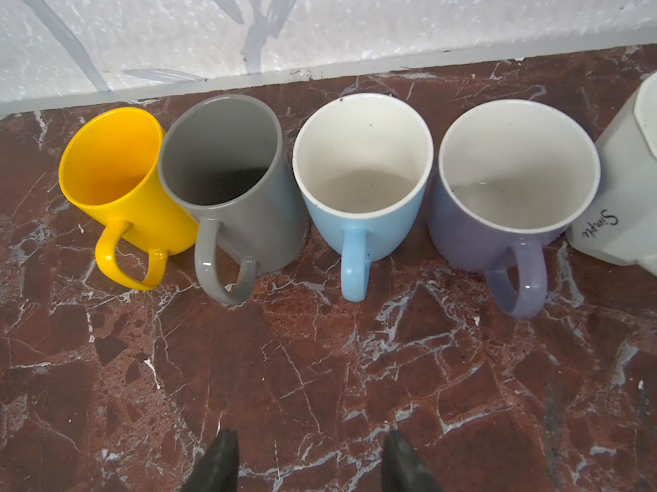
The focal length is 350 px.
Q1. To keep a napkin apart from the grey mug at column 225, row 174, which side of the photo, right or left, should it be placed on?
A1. right

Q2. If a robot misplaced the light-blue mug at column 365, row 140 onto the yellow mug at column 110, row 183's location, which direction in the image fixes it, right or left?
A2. right

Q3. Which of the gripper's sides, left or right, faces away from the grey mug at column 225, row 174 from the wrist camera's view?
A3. right

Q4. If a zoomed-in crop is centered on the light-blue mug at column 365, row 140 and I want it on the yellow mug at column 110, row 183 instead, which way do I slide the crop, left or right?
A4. left

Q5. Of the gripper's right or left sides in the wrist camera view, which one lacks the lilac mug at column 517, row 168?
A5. left

